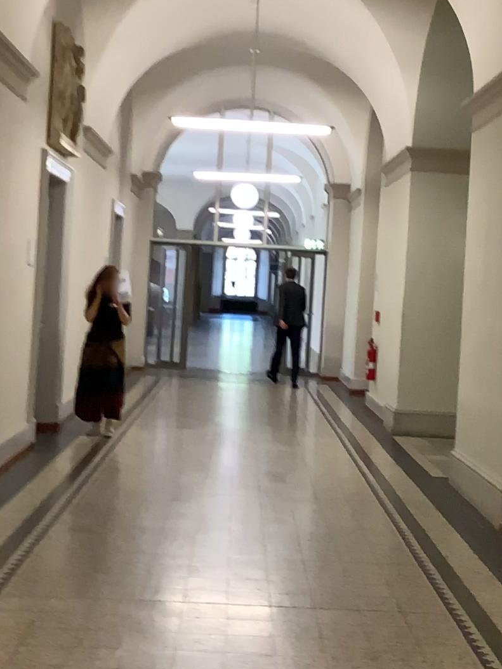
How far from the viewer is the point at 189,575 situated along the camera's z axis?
5015mm

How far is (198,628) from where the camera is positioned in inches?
170

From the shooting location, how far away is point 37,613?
14.4 ft

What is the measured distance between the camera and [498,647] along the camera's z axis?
423 centimetres

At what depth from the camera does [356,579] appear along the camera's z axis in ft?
16.6
